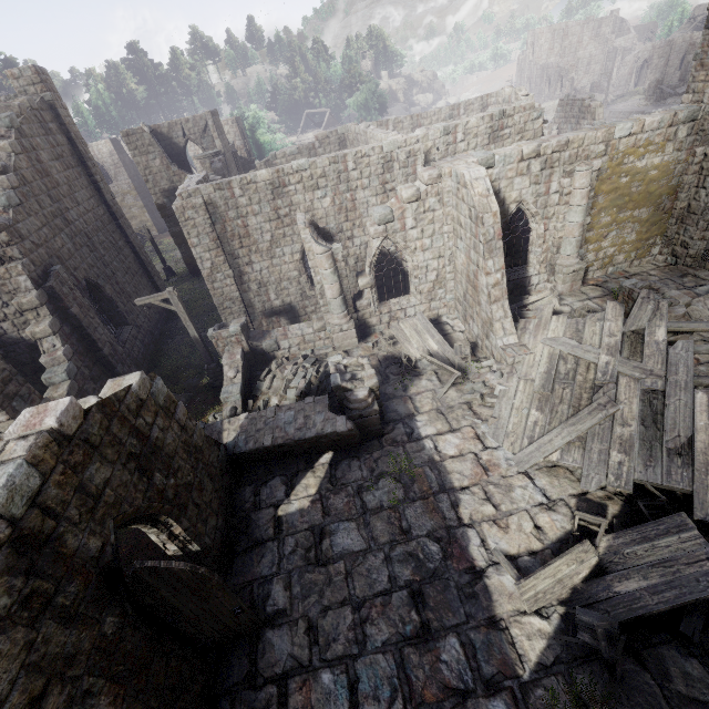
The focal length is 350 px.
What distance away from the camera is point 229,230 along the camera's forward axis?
15.9m

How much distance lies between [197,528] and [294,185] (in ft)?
44.5

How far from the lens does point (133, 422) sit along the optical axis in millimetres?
6773

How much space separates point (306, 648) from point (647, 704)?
236 inches

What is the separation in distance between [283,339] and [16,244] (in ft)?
31.5

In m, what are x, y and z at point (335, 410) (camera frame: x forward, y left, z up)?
(12.52, 0.68, -1.98)

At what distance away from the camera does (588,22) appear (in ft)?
259

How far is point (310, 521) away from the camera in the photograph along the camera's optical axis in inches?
372

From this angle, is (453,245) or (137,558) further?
(453,245)

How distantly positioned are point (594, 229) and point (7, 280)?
22.3 meters

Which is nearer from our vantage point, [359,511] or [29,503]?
[29,503]

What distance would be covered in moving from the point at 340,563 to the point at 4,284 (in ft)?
48.9

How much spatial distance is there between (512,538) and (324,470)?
5.24 meters

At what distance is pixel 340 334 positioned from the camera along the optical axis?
1475cm

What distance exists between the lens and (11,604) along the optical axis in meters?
3.90

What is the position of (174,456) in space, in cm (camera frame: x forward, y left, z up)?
(788, 400, -228)

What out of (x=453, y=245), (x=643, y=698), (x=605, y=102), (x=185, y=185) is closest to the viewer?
(x=643, y=698)

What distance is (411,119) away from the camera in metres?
23.4

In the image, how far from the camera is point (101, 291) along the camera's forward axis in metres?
16.9

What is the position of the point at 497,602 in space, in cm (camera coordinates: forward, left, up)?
(728, -295, -508)

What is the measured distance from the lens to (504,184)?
13.1 meters

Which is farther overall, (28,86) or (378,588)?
(28,86)

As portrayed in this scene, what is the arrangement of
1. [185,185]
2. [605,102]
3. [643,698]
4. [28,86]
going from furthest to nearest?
1. [605,102]
2. [28,86]
3. [185,185]
4. [643,698]
